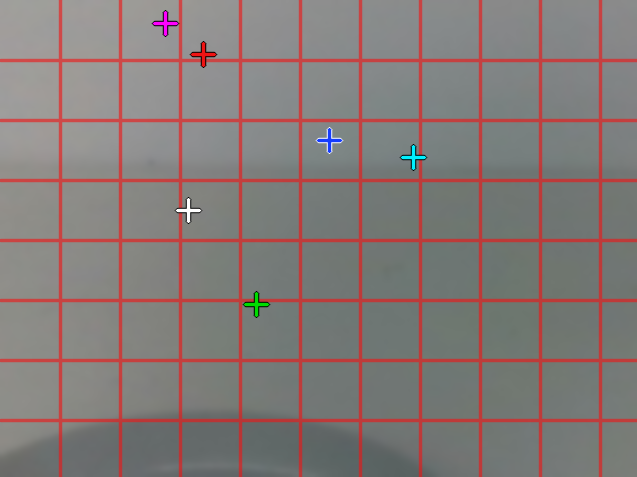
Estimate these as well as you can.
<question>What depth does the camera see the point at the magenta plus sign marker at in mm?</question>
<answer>About 607mm.</answer>
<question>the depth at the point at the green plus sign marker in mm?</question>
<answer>About 506mm.</answer>
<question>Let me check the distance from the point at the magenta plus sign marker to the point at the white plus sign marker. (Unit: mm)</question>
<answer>About 96mm.</answer>
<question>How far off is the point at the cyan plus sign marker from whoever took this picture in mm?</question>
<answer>About 638mm.</answer>
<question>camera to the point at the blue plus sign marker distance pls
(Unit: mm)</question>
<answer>About 634mm.</answer>
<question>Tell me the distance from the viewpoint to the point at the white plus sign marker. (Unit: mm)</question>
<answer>About 599mm.</answer>
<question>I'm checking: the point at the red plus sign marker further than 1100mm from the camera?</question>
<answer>No.</answer>
